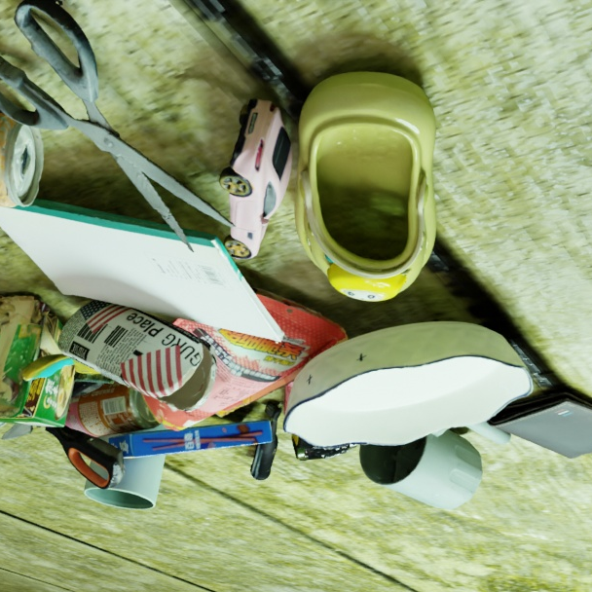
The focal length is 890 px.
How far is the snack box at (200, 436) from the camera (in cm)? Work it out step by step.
Opposite edges: (112, 445), (273, 431)
Real size ≈ 17.2 cm
Apparent size = √((273 − 112)² + (445 − 431)²) = 162 px
Depth = focal length × real size ÷ apparent size = 890 × 17.2 ÷ 162 = 94.5 cm
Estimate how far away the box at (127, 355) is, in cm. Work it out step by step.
Opposite edges: (69, 318), (210, 387)
Real size ≈ 13.0 cm
Apparent size = √((210 − 69)² + (387 − 318)²) = 157 px
Depth = focal length × real size ÷ apparent size = 890 × 13.0 ÷ 157 = 73.7 cm
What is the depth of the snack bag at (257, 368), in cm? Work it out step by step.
Opposite edges: (143, 398), (343, 329)
Real size ≈ 18.5 cm
Apparent size = √((343 − 143)² + (398 − 329)²) = 212 px
Depth = focal length × real size ÷ apparent size = 890 × 18.5 ÷ 212 = 77.7 cm
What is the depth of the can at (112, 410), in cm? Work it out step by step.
Opposite edges: (64, 423), (149, 409)
Real size ≈ 9.2 cm
Apparent size = √((149 − 64)² + (423 − 409)²) = 86 px
Depth = focal length × real size ÷ apparent size = 890 × 9.2 ÷ 86 = 95.2 cm
